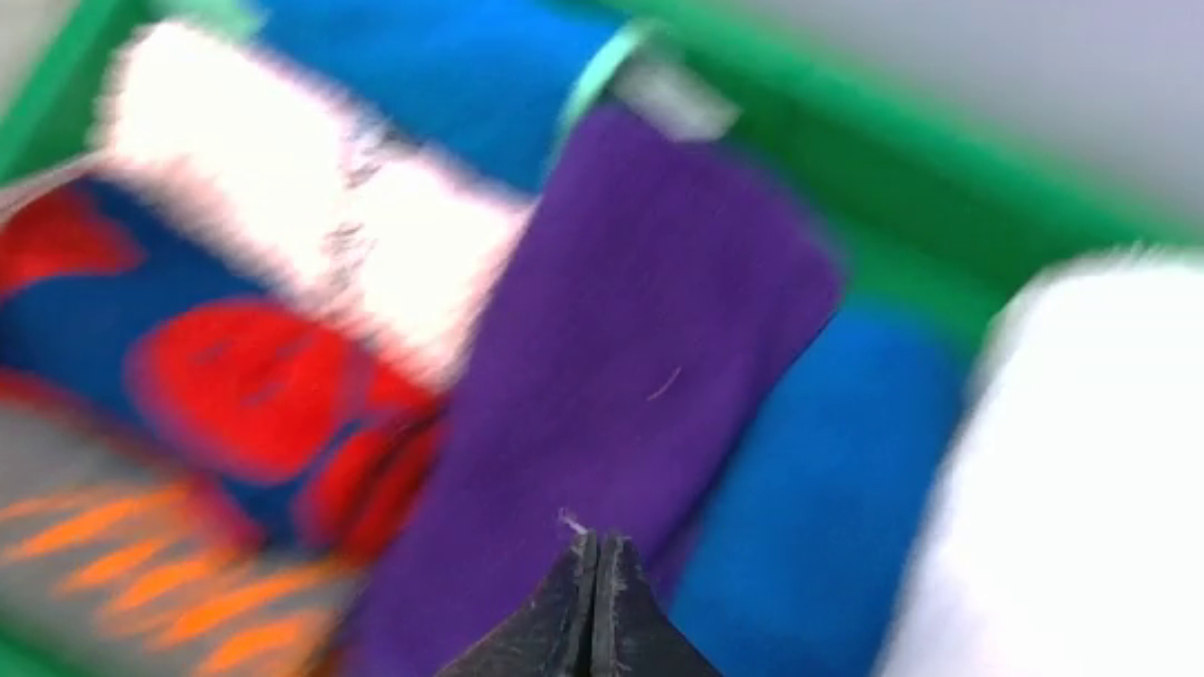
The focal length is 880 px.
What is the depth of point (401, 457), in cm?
22.1
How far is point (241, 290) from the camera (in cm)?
23.3
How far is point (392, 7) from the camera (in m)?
0.227
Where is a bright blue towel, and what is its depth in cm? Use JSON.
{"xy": [815, 499], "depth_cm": 21.6}
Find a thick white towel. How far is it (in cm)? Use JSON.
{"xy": [1104, 499], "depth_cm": 19.9}
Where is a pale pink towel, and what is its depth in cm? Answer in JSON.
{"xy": [306, 188], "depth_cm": 23.2}
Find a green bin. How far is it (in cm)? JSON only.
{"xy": [882, 165], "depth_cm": 24.2}
